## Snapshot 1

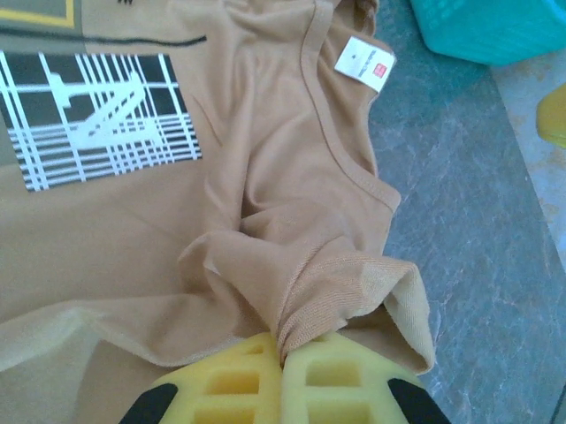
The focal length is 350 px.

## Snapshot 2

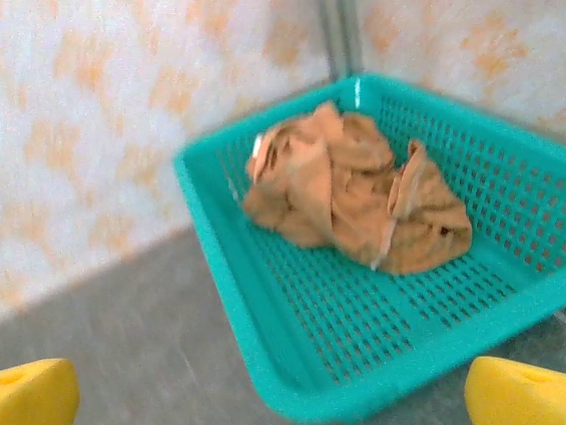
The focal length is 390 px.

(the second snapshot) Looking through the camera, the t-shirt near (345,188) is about 374 mm away.
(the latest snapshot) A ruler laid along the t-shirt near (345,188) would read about 234 mm.
